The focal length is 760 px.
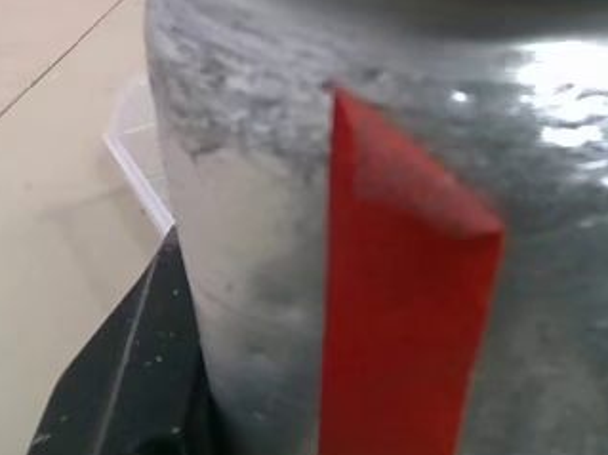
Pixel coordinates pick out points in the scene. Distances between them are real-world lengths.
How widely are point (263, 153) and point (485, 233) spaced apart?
17 millimetres

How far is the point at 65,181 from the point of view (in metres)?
0.27

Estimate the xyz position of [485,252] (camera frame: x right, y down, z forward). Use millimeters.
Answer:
(13, 2, 54)

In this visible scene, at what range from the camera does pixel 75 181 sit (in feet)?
0.89

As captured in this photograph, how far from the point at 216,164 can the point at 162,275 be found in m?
0.02

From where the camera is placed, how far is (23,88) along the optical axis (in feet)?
1.05

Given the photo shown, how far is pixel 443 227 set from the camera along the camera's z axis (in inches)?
2.10

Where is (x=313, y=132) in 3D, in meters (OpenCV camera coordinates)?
(0.001, -0.007, 0.054)

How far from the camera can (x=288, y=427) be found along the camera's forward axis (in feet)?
0.19

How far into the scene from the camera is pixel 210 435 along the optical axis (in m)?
0.07

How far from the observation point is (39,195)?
0.27 metres

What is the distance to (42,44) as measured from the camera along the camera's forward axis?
34.8cm

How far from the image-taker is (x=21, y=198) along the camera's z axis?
0.27 meters

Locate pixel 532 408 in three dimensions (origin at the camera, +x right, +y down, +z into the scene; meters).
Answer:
(0.017, 0.013, 0.055)
